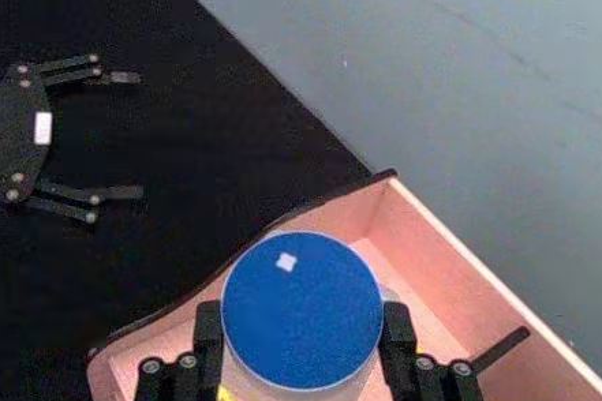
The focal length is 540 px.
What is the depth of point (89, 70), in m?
0.334
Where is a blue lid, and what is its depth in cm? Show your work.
Location: (301, 308)
Opposite edges: (221, 310), (381, 310)
Size in the image = 381 - 221 = 160 px
Real size ≈ 4.6 cm
Distance from the camera = focal length · real size / size in the image = 540 · 4.6 / 160 = 15.5 cm
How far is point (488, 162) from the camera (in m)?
0.406
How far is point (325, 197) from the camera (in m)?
0.292
